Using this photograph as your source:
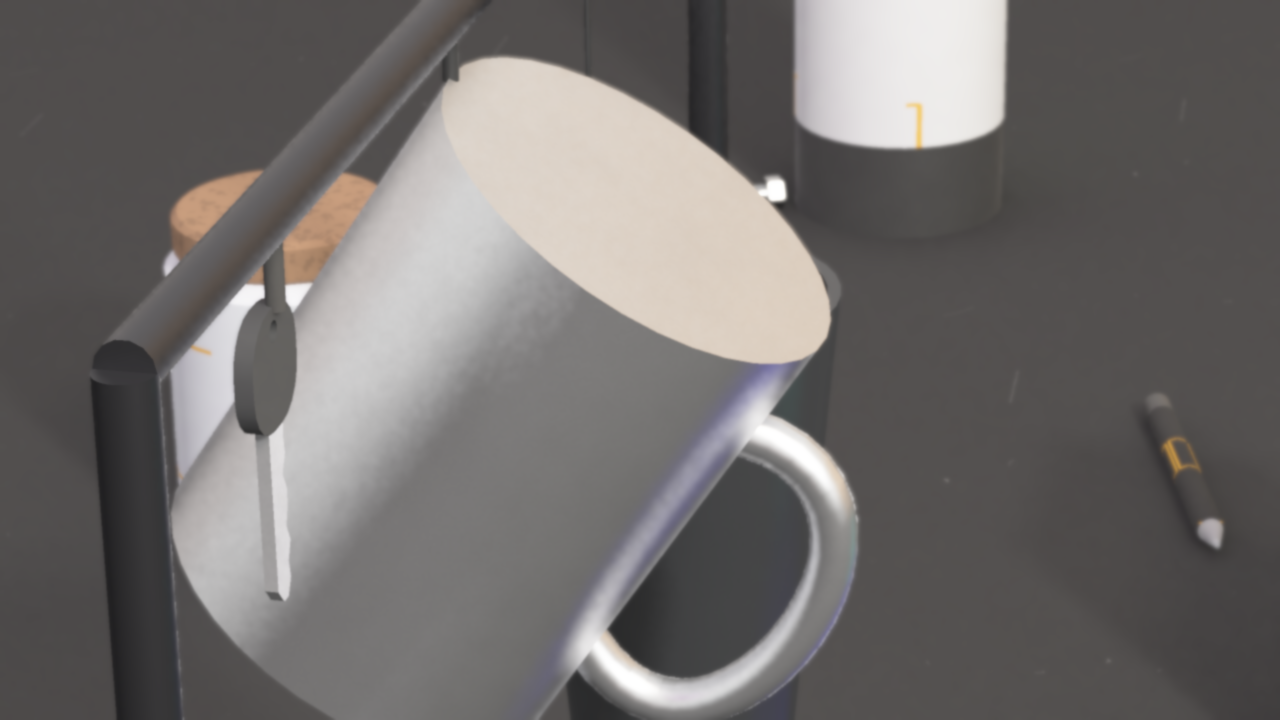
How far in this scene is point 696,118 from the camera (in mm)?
975

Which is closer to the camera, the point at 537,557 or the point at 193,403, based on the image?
the point at 537,557

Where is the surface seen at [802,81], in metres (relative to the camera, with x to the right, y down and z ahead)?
(0.068, -0.116, 1.579)

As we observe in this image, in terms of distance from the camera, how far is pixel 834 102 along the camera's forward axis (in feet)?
5.129

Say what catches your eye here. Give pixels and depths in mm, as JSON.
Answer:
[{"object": "mug", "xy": [523, 417], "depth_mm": 707}]

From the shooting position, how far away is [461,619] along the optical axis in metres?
0.731

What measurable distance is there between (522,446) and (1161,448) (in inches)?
27.00

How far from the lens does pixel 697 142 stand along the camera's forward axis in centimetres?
77.2

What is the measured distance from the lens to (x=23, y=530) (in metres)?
1.325

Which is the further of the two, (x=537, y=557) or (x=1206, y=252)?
(x=1206, y=252)

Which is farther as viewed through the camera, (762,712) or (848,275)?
(848,275)

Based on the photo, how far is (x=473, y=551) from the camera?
72.2 centimetres

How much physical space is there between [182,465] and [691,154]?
1.790 feet

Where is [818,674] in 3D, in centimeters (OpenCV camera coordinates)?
(5.8, 10.1, 121.7)

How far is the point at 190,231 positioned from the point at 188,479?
0.483 m

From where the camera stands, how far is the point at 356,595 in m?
0.730

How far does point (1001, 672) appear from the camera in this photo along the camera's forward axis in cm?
121.7

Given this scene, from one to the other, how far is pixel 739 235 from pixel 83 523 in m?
0.625
